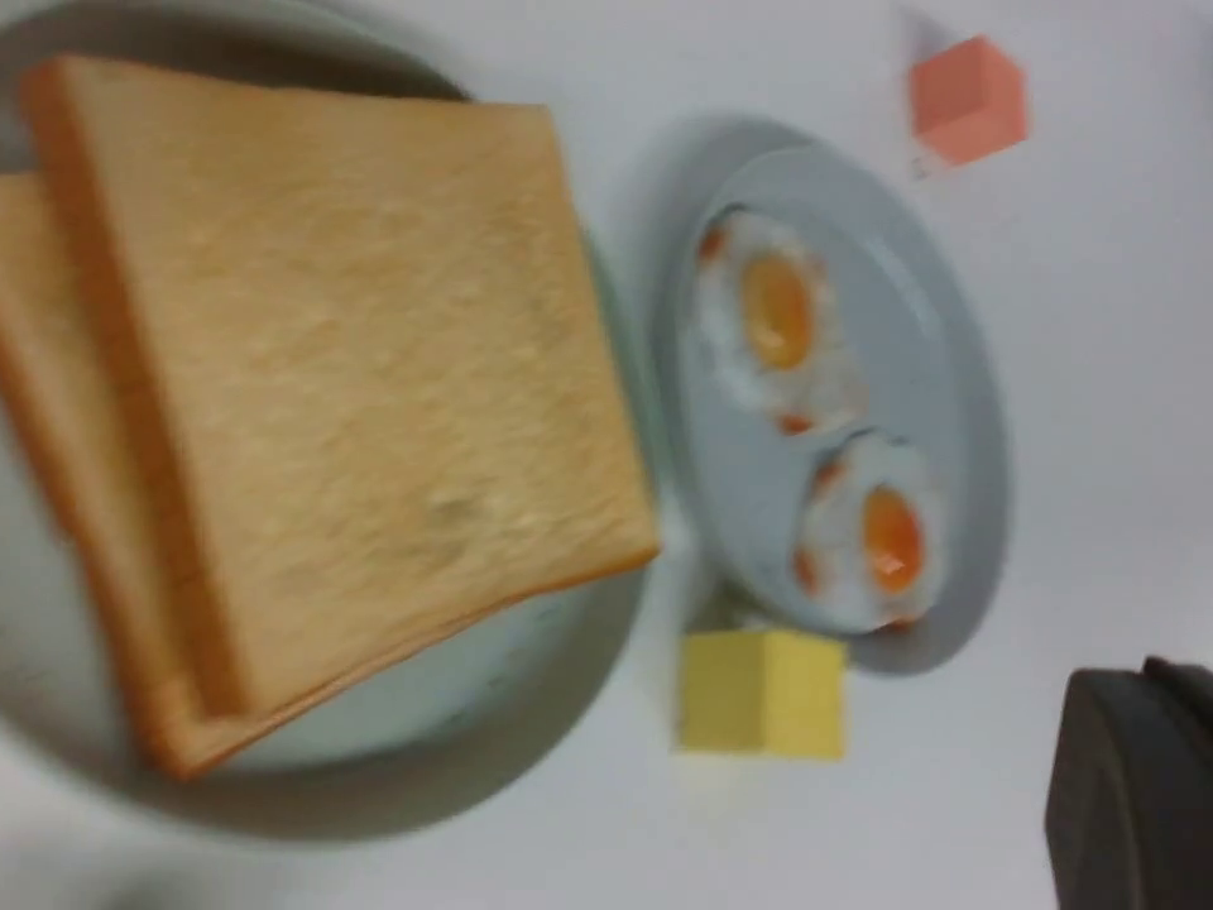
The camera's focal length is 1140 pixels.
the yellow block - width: 33mm
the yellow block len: 47mm
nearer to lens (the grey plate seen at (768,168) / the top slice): the top slice
